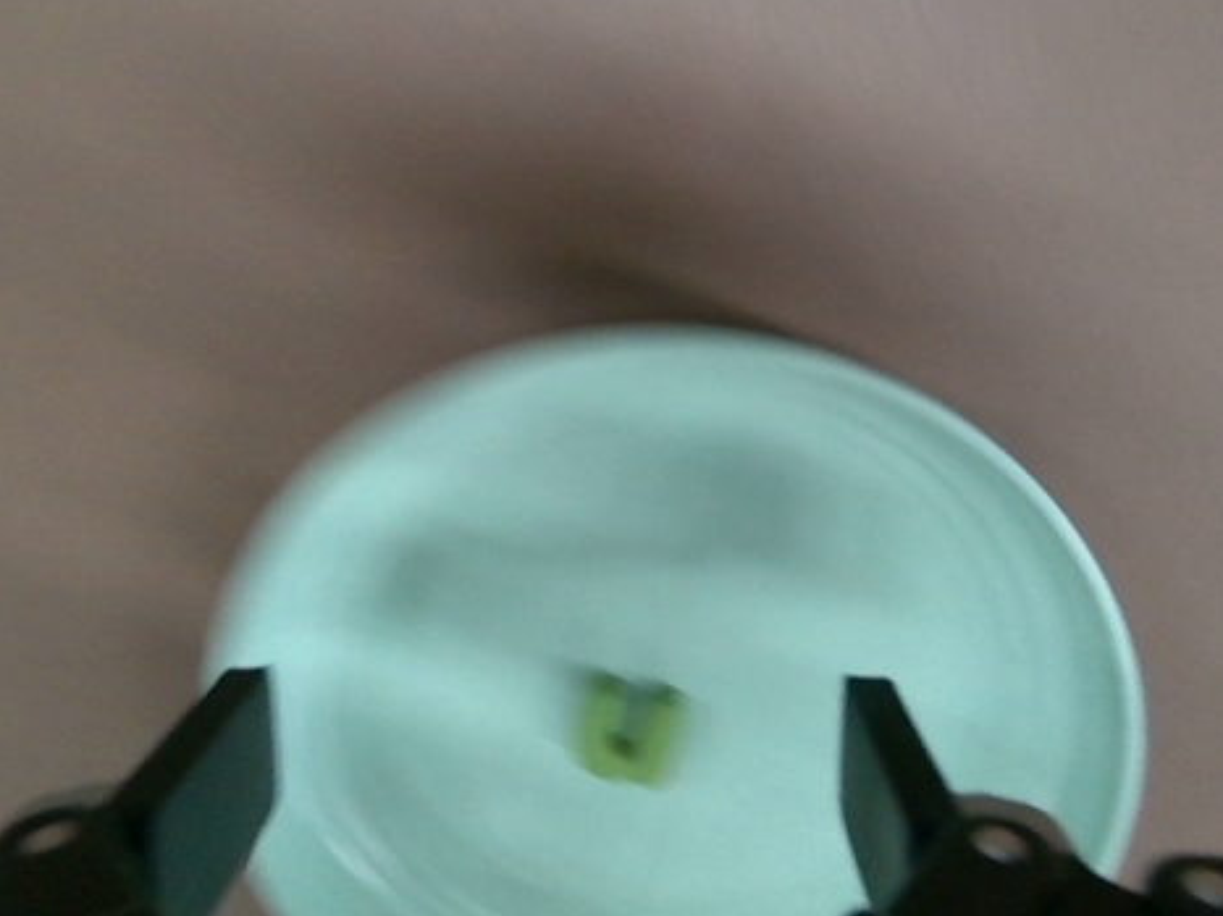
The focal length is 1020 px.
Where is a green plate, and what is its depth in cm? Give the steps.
Pixel: (612, 549)
Opposite edges: (211, 643), (1129, 643)
Apparent size = 1129 - 211 = 918 px
True size ≈ 20.8 cm
Depth = focal length · true size / apparent size = 1020 · 20.8 / 918 = 23.1 cm
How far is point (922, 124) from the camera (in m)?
0.21
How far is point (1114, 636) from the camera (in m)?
0.21
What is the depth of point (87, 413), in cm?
22.9
